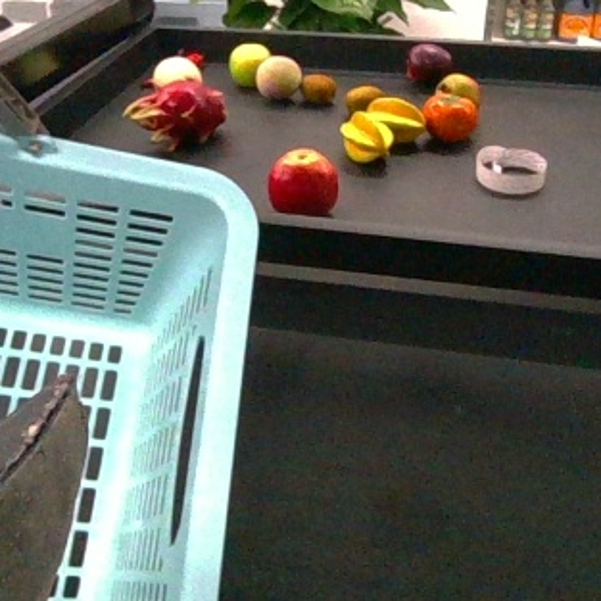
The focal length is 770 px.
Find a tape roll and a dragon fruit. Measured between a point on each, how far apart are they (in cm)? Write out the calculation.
Tape roll: pixel (513, 173), depth ≈ 113.2 cm
Dragon fruit: pixel (185, 112), depth ≈ 118.8 cm
Offset in the image plane ≈ 50.5 cm
Depth offset = 118.8 − 113.2 = 5.6 cm
Straight-line distance = √(offset in the image plane² + depth offset²) = √(50.5² + 5.6²) = 50.8 cm
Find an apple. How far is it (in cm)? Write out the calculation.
Pixel: (304, 179)
Opposite edges: (269, 178), (338, 184)
Span in pixels = √((338 − 269)² + (184 − 178)²) = 69 px
Real span ≈ 9.2 cm
Depth = focal length × real span / span in pixels = 770 × 9.2 / 69 = 102.7 cm
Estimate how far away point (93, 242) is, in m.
0.46
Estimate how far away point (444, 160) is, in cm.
119.1
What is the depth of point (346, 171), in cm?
114.9
